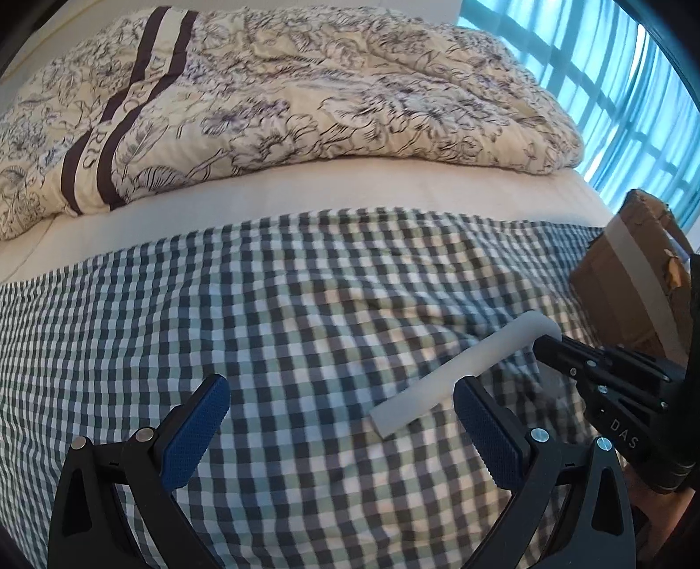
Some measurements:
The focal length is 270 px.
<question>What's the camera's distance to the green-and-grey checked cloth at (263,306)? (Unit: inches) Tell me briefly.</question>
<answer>I'd say 7.8 inches.</answer>
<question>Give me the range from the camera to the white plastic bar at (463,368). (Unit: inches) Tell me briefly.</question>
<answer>6.5 inches.</answer>
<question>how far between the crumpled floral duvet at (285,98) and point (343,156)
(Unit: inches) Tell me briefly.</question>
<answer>It's about 4.5 inches.</answer>
